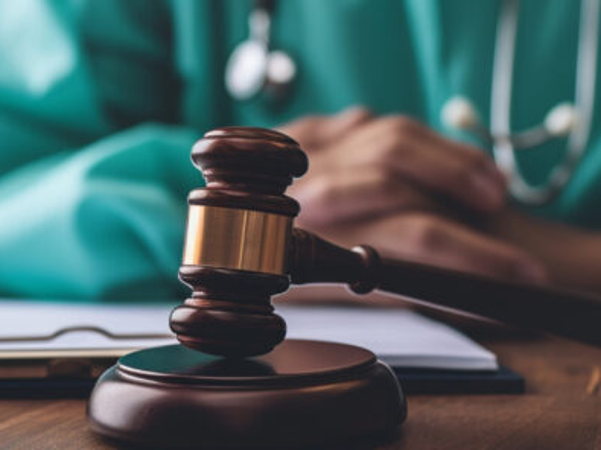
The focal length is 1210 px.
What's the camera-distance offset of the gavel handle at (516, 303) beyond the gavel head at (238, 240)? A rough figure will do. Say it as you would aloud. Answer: Eight centimetres.
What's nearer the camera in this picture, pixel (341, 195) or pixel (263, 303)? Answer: Pixel (263, 303).
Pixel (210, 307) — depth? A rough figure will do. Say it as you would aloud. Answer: Forty-five centimetres.
